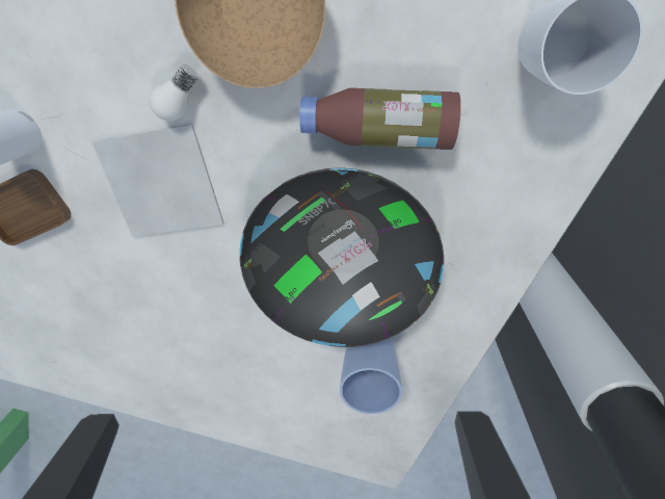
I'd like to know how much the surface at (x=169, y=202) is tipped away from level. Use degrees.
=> 0
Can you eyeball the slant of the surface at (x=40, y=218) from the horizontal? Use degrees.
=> 0
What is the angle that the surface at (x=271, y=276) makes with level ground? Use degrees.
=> 41
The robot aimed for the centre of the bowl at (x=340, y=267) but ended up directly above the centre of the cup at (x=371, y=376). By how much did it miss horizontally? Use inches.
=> 5.5
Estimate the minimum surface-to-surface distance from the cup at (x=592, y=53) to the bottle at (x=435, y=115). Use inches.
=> 2.1
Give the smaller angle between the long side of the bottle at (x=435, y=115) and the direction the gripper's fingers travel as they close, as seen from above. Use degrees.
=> 2
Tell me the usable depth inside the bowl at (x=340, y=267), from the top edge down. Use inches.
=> 2.0
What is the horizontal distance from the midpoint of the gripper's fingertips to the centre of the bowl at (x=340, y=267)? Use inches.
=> 4.9
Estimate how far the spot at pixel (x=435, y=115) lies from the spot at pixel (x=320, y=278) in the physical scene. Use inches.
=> 8.1
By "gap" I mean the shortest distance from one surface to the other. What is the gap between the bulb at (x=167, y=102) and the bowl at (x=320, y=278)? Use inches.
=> 4.1
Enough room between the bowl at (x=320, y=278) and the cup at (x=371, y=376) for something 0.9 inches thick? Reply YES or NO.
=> NO.
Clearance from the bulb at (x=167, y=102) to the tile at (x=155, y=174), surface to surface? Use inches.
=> 0.4
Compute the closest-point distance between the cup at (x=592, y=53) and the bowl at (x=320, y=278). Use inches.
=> 5.0
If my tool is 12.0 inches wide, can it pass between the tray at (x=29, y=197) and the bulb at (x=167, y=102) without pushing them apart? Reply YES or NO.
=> NO.
